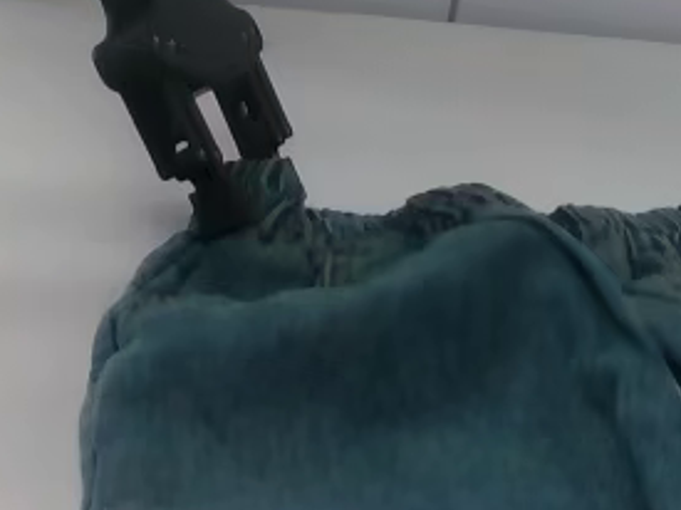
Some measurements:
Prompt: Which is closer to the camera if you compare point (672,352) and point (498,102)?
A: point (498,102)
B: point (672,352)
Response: B

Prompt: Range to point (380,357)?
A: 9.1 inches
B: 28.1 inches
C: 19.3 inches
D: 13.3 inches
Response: C

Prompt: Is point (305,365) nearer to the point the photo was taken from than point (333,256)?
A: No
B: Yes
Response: B

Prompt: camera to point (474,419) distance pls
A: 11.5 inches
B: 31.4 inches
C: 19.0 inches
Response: C

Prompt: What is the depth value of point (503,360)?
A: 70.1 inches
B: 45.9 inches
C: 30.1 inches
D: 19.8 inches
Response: D

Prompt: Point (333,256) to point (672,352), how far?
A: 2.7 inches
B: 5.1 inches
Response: B

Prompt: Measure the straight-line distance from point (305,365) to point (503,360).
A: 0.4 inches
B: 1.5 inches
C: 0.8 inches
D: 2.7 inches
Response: D

